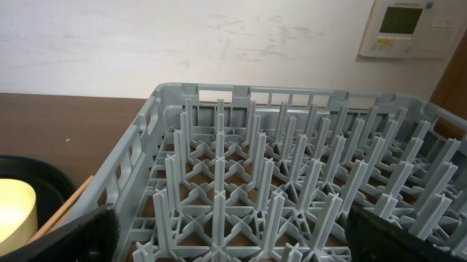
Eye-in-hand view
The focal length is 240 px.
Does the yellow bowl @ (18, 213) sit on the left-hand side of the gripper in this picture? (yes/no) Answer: yes
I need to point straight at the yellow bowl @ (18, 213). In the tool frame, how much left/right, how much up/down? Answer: It's 22 cm left and 11 cm down.
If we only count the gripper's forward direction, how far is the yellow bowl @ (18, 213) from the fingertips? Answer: Looks like 11 cm.
